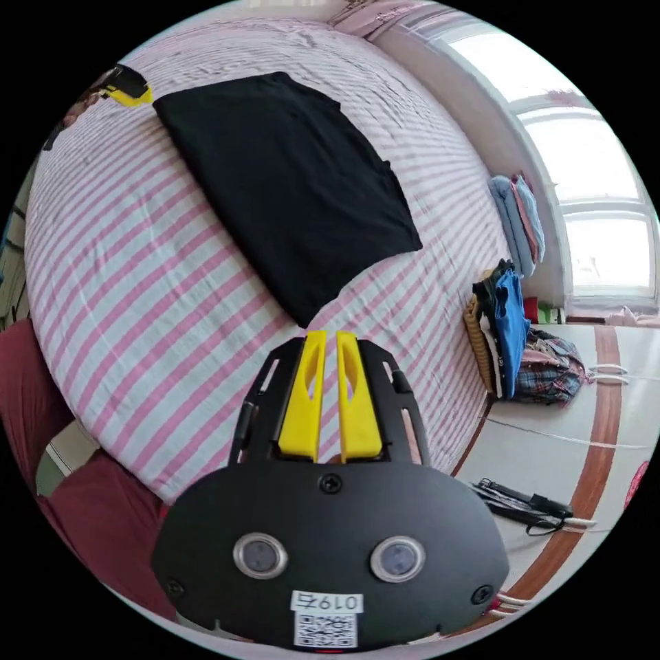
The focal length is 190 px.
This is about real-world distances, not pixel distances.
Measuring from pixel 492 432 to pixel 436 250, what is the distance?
1282mm

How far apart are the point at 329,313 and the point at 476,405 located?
24.63 inches

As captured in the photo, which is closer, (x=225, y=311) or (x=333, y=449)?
(x=225, y=311)

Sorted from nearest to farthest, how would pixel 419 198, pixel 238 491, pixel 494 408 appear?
pixel 238 491, pixel 419 198, pixel 494 408

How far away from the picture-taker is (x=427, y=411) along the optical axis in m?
0.397

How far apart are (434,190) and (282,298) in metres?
0.552

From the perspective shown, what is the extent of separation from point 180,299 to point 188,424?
16.2cm

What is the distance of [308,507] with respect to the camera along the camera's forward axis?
39 mm

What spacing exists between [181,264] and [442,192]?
2.271 ft

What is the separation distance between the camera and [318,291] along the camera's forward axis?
0.258 meters

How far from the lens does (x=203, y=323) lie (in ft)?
0.689

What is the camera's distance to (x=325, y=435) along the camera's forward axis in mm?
283

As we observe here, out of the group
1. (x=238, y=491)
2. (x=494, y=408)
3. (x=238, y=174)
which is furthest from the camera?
(x=494, y=408)

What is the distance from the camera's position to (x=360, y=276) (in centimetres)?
31.1

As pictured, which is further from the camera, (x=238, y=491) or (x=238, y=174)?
(x=238, y=174)

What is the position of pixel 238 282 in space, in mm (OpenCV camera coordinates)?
(-121, -68, 226)

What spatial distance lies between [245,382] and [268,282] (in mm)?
134

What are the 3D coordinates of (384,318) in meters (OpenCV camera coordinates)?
(0.093, -0.029, 0.336)

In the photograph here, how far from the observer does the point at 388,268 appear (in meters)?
0.338

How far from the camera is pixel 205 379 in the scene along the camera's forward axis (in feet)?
0.696

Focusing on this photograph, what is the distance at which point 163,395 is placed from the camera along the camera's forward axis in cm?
18.2

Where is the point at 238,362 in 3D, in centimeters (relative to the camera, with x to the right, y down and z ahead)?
(-12.3, 3.6, 23.2)

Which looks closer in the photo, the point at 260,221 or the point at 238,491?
the point at 238,491
